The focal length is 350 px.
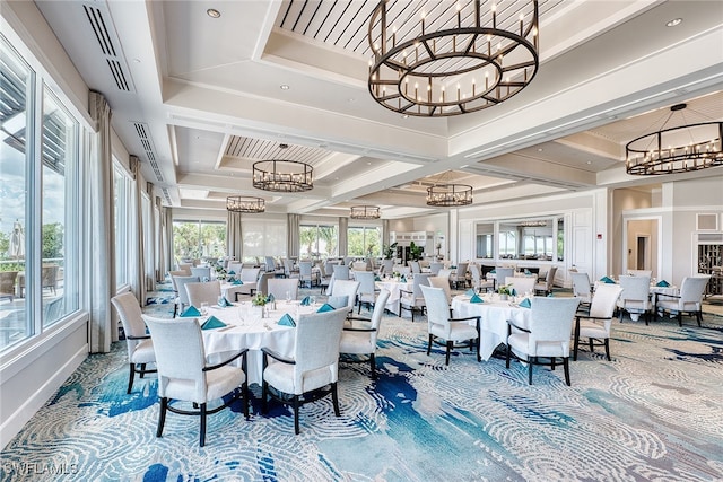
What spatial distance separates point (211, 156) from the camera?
8523mm

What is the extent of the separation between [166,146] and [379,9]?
549 cm

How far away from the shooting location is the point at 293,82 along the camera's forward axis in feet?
15.6

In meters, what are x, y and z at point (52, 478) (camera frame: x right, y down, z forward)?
(-2.01, 1.54, 2.27)

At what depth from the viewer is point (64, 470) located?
7.71ft

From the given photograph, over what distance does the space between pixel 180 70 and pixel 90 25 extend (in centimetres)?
143

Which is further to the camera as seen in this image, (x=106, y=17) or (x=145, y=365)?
(x=145, y=365)

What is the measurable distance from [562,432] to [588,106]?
4004 millimetres

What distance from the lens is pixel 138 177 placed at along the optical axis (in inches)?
309

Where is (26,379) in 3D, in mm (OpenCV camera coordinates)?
(-2825, 1172, 2945)

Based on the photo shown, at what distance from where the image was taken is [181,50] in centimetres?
396

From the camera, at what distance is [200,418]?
2.77 m

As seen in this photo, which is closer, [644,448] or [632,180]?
[644,448]

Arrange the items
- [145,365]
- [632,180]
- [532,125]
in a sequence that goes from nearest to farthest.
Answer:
[145,365] < [532,125] < [632,180]

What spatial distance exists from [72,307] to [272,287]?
252 cm

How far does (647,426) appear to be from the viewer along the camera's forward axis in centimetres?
294

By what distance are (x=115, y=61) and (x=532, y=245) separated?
1295 centimetres

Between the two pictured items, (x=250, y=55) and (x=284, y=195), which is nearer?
(x=250, y=55)

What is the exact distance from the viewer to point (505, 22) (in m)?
3.81

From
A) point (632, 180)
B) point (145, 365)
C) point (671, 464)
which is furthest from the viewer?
point (632, 180)

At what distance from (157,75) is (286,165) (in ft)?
19.7

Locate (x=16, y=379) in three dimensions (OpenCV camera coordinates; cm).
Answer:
(-275, 111, 279)

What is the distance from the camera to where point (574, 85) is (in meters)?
4.75
